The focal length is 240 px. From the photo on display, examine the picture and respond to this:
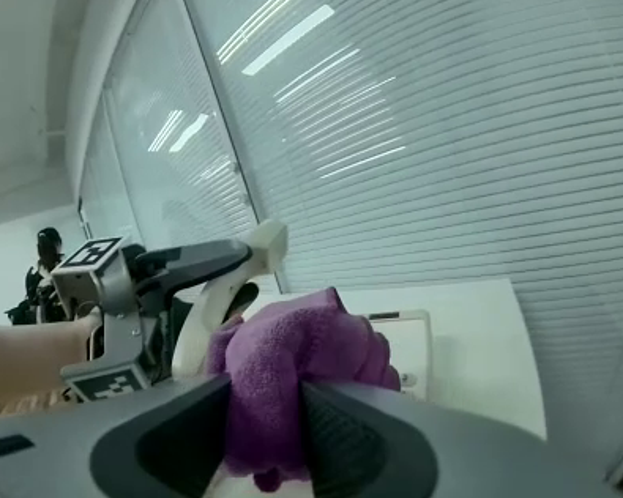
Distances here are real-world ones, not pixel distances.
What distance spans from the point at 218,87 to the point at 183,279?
31.27 inches

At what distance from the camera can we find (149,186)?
43.84 inches

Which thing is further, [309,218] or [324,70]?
[309,218]

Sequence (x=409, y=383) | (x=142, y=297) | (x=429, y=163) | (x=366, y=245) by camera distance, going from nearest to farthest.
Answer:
(x=142, y=297)
(x=409, y=383)
(x=429, y=163)
(x=366, y=245)

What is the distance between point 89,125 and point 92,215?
115.4 centimetres

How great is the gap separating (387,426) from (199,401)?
0.199ft

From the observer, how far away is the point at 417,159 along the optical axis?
0.499 meters

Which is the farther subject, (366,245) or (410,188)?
(366,245)

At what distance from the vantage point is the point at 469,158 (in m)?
0.445

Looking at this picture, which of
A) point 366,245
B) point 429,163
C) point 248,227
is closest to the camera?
point 429,163

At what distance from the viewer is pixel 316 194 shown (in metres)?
0.652

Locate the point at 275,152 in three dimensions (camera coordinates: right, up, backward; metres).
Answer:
(-0.100, 0.288, -0.671)

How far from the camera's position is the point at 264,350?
92mm

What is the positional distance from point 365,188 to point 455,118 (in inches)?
9.82

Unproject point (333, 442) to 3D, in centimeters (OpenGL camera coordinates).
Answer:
(1.1, -6.9, -7.3)

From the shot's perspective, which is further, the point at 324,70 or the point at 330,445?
the point at 324,70

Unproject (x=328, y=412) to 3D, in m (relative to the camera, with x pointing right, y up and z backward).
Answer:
(0.008, -0.057, -0.075)

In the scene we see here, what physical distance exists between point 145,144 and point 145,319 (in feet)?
4.260

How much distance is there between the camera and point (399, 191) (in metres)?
0.542

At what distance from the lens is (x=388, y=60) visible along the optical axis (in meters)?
0.446

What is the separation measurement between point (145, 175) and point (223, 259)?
130.4 centimetres

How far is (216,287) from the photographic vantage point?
0.202 m

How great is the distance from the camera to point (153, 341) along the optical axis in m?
0.146
